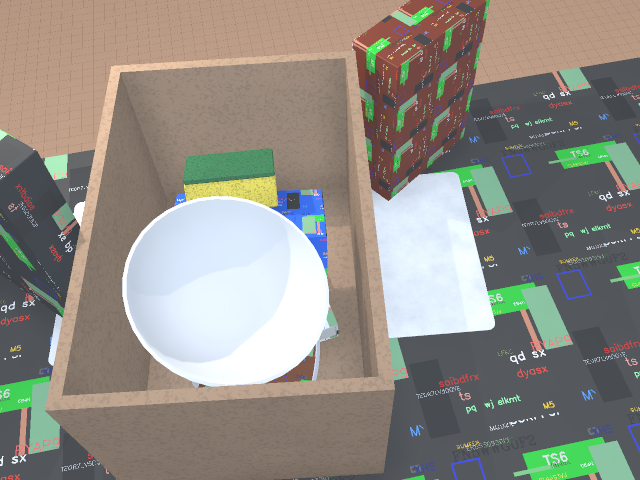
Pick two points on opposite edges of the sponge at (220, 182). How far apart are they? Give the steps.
Actual size ≈ 8.8 cm
Endpoints: (184, 186), (274, 177)
Size in pixels = √((274 - 184)² + (186 - 177)²) = 90 px
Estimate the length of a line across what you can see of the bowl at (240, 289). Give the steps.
Actual size ≈ 17.5 cm
Endpoints: (123, 297), (327, 284)
Size in pixels = √((327 - 123)² + (297 - 284)²) = 204 px
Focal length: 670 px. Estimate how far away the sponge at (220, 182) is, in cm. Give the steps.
Distance from the camera = focal length × actual size / size in pixels = 670 × 8.8 / 90 = 65.5 cm
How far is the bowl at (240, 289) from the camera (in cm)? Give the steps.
Distance from the camera = focal length × actual size / size in pixels = 670 × 17.5 / 204 = 57.5 cm
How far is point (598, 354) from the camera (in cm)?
73.9
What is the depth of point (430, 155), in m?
0.883
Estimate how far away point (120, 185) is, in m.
0.681
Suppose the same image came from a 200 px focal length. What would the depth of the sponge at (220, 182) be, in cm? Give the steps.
Distance from the camera = focal length × actual size / size in pixels = 200 × 8.8 / 90 = 19.6 cm
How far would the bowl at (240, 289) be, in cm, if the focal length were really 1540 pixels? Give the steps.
Distance from the camera = focal length × actual size / size in pixels = 1540 × 17.5 / 204 = 132.1 cm
